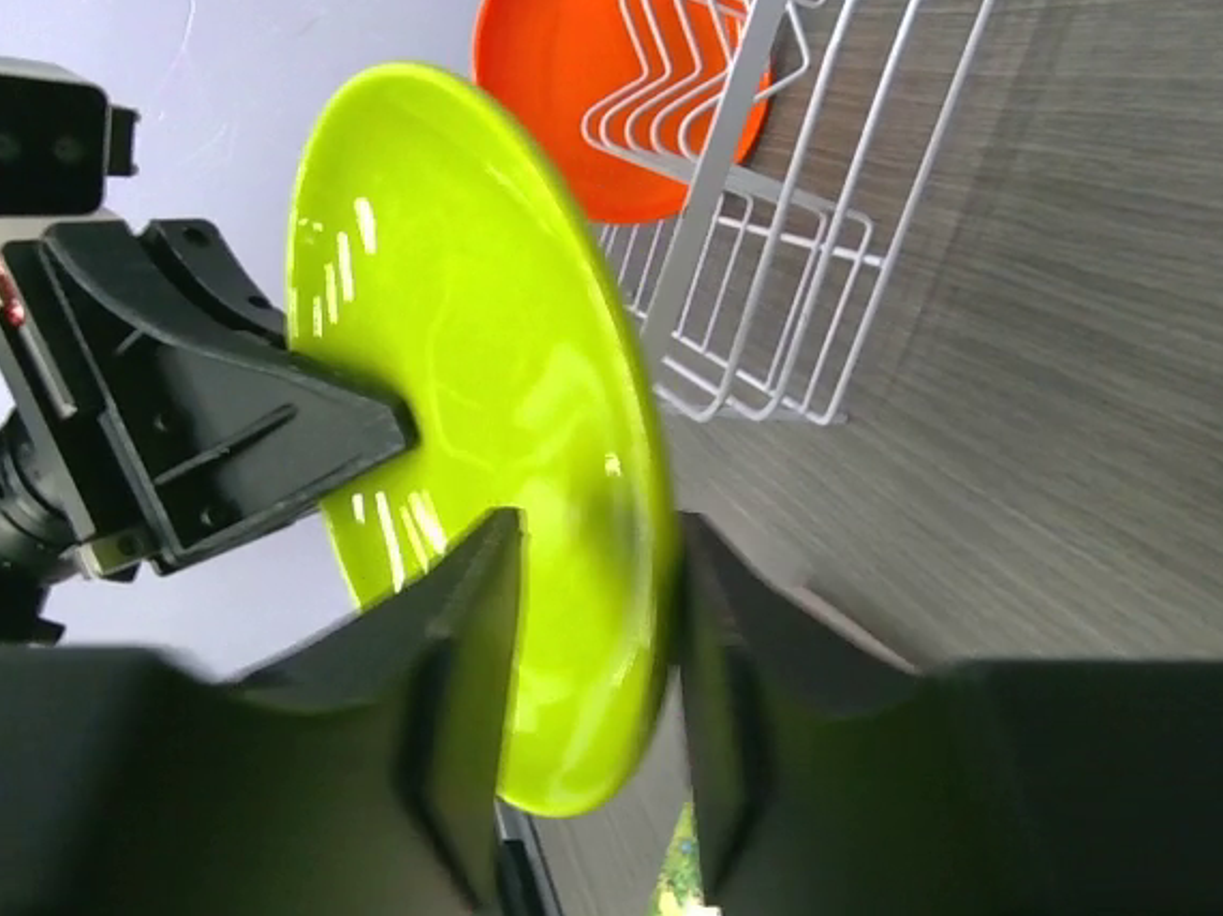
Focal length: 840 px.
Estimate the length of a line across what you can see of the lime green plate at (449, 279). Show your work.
Physical size ~ 13.6 cm
Edges: (415, 65), (557, 813)
Size in pixels = sqrt((557 - 415)**2 + (813 - 65)**2) = 761 px
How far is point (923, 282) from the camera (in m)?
0.313
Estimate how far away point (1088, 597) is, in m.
0.234
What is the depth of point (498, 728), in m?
0.108
